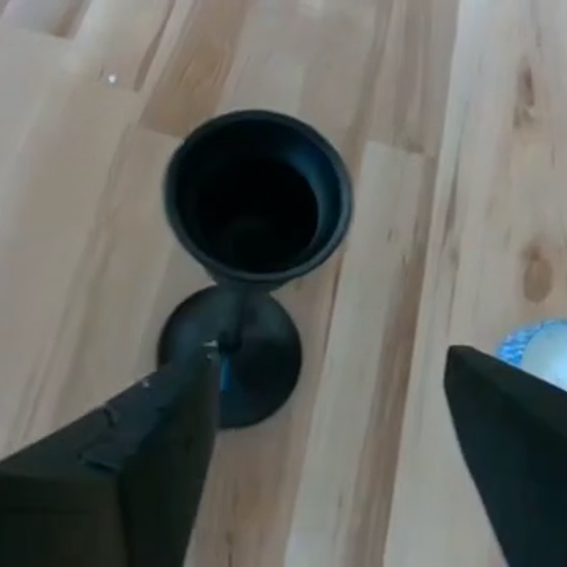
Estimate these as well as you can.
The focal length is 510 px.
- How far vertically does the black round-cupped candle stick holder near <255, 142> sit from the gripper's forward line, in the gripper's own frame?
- 4.9cm up
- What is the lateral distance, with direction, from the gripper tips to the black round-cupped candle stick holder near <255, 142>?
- 1.6cm left
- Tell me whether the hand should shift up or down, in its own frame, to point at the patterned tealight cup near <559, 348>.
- Down
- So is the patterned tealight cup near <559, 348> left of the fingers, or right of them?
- Right
